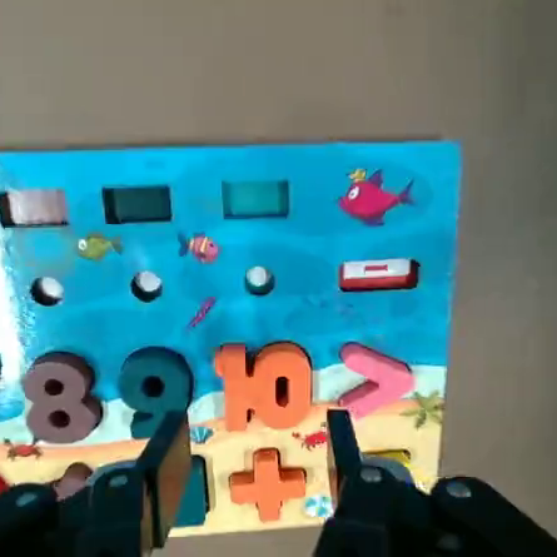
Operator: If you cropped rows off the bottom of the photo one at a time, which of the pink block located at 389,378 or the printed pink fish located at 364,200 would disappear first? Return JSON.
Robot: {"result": "the pink block"}
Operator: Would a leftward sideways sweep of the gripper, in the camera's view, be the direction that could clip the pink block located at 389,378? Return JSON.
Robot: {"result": "no"}
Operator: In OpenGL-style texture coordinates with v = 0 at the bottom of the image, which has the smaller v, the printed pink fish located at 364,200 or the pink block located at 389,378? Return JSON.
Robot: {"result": "the pink block"}
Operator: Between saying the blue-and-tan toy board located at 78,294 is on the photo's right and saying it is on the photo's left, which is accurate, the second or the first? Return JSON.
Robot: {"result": "the second"}
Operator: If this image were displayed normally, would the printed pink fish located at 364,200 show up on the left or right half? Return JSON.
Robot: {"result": "right"}
